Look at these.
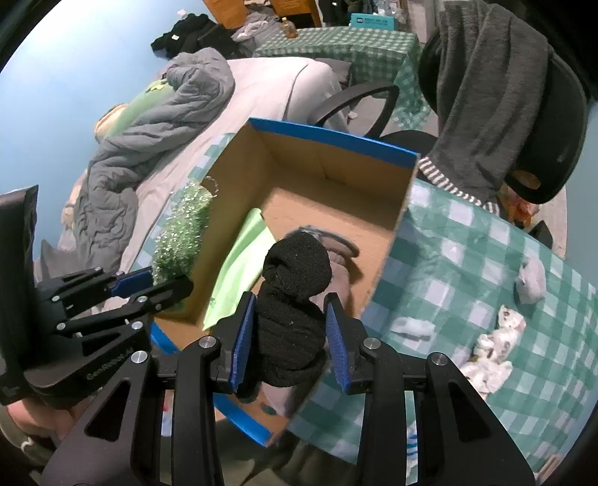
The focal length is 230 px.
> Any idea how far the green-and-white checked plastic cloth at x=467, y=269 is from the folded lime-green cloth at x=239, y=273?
0.322 meters.
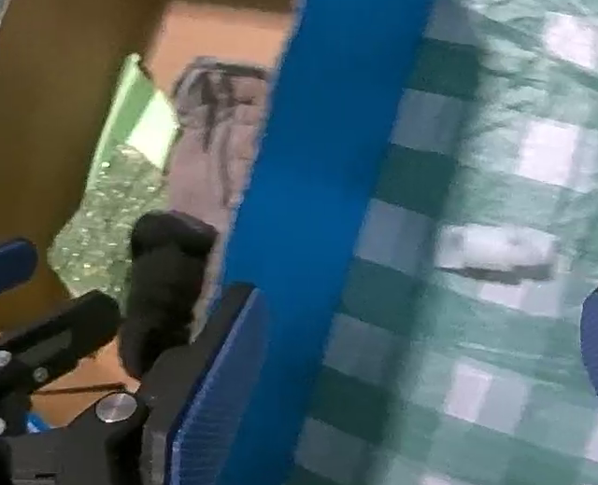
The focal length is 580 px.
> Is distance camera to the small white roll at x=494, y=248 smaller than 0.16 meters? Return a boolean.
False
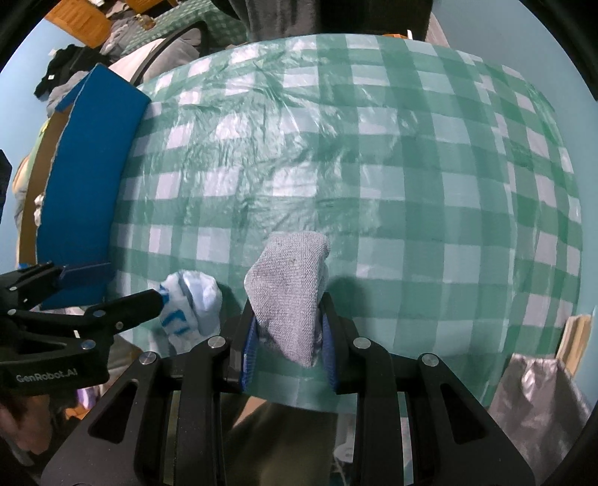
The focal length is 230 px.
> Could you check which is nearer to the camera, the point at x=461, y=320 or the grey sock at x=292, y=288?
The grey sock at x=292, y=288.
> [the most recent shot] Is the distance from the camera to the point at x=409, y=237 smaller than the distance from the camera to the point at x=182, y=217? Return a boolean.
True
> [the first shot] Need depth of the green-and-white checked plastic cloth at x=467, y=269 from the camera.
0.234 meters.
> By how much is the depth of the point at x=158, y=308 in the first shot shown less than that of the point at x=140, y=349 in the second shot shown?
0.097 meters.
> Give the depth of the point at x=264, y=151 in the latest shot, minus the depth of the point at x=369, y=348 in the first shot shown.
0.125 meters.
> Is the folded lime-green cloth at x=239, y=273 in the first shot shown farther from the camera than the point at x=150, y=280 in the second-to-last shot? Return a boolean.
True
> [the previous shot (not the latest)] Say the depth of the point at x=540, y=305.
0.249 meters.
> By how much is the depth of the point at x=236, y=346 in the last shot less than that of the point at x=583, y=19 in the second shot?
0.169 meters.
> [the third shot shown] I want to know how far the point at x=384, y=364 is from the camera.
0.063 meters.
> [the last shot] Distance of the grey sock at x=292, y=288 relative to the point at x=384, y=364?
0.052 meters.
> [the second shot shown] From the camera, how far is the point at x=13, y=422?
0.139 meters.
